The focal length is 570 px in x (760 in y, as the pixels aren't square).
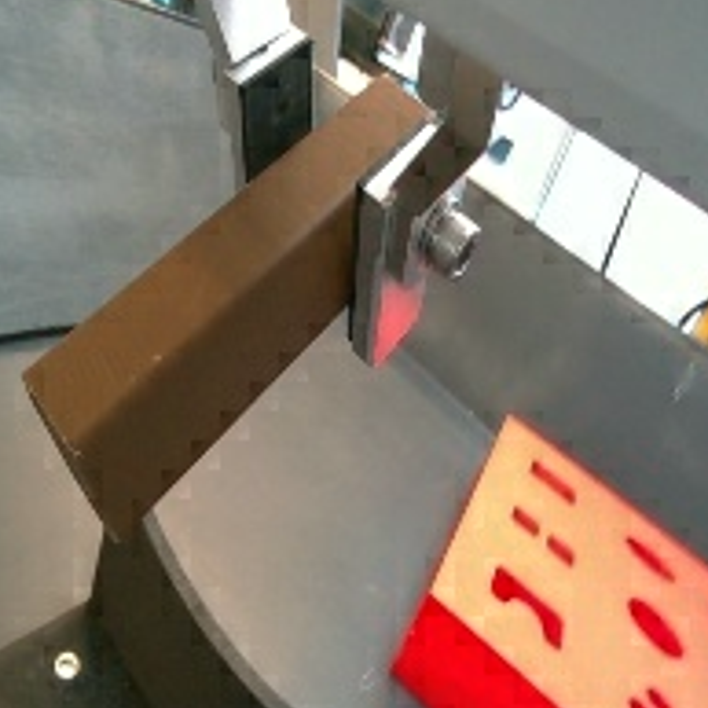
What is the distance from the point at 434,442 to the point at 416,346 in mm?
120

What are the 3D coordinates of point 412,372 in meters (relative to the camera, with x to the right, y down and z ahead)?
(0.059, 0.015, 0.597)

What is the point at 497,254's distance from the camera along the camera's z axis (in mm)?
587

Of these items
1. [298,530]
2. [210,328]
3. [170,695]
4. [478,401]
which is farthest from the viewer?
[478,401]

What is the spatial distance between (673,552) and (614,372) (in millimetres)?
134

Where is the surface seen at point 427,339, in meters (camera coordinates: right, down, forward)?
(0.076, -0.011, 0.613)

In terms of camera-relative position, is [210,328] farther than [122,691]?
No

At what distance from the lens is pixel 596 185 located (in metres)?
2.224

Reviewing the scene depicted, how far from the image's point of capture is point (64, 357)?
10.3 centimetres

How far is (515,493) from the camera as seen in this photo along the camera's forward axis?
0.403 m

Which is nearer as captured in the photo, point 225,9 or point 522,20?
point 522,20

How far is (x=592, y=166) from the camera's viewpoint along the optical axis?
2.240m

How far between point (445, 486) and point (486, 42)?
41.7cm

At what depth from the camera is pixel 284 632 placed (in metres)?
0.297

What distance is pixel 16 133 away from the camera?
0.372 metres

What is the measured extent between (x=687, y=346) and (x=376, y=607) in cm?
34.3

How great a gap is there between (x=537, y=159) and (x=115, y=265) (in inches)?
86.45

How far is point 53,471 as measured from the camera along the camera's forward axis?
0.297m

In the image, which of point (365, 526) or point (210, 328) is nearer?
point (210, 328)

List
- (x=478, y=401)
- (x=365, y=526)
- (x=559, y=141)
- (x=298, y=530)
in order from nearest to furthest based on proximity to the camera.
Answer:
(x=298, y=530) < (x=365, y=526) < (x=478, y=401) < (x=559, y=141)

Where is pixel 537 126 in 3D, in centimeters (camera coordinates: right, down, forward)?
(72.0, -67.5, 236.6)

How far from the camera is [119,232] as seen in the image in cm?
42.7

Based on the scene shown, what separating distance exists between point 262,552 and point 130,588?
4.31 inches
